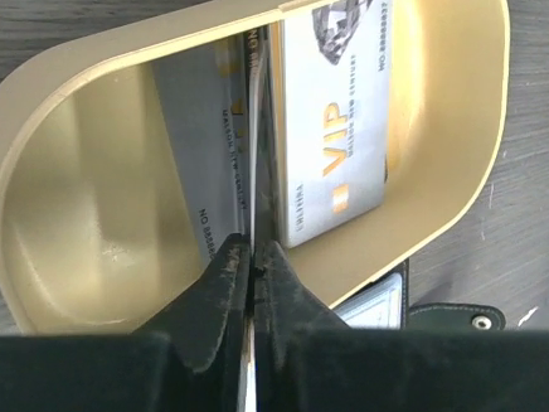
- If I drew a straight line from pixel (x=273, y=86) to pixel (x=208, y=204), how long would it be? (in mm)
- Somewhere around 45 mm.
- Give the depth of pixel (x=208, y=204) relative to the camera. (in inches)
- The depth is 7.3 in.
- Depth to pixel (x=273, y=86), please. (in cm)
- Pixel (x=273, y=86) sits about 17.6 cm away.
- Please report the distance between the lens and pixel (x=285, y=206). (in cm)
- Maybe 19.4 cm.
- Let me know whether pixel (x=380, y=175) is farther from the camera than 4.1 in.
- yes
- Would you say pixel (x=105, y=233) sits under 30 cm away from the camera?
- yes
